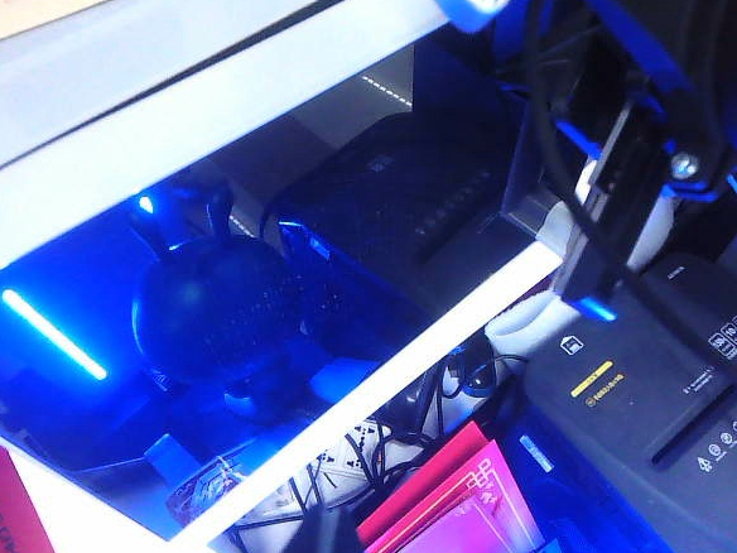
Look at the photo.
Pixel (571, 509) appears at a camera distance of 63.9 centimeters.
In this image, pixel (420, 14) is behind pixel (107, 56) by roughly 2.9 centimeters.
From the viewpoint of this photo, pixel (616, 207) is 18.3 centimeters away.
